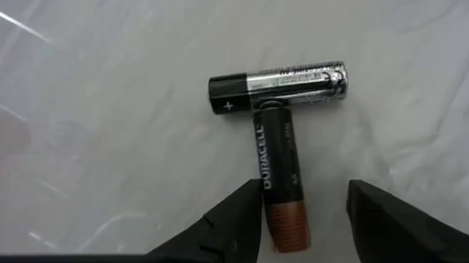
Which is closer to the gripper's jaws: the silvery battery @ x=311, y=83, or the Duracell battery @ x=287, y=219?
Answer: The answer is the Duracell battery.
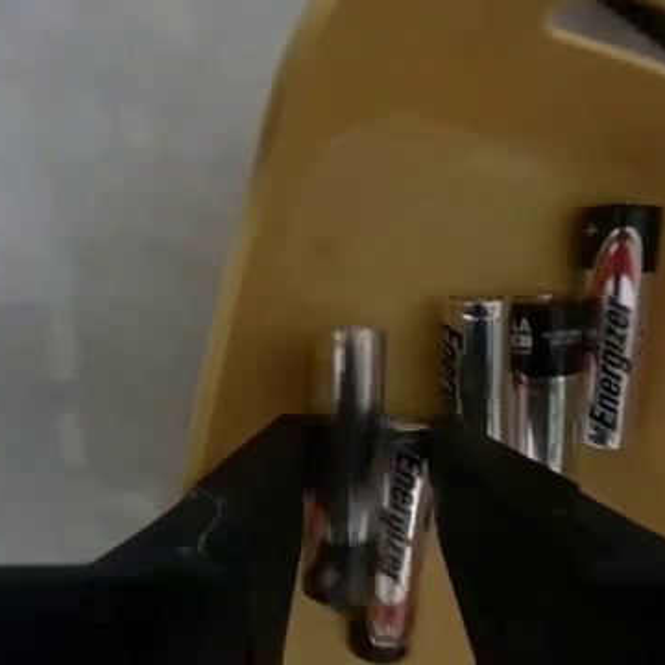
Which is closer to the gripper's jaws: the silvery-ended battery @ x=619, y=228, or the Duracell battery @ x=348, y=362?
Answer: The answer is the Duracell battery.
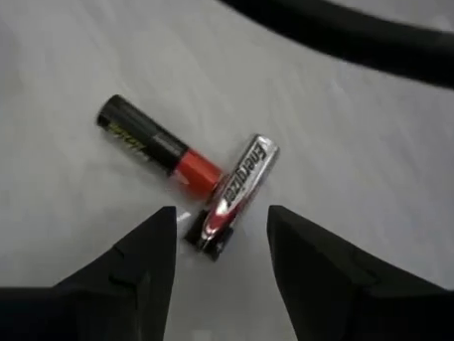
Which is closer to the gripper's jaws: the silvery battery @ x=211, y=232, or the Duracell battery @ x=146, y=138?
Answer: The answer is the silvery battery.
